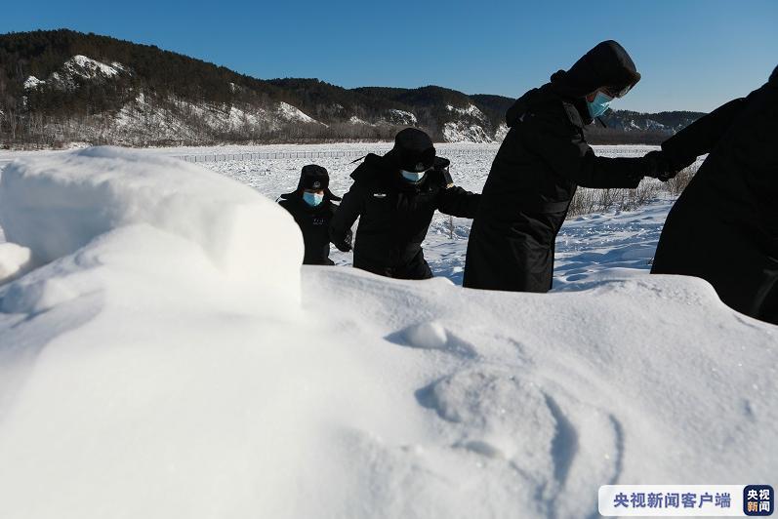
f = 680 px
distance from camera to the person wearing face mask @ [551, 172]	305 centimeters
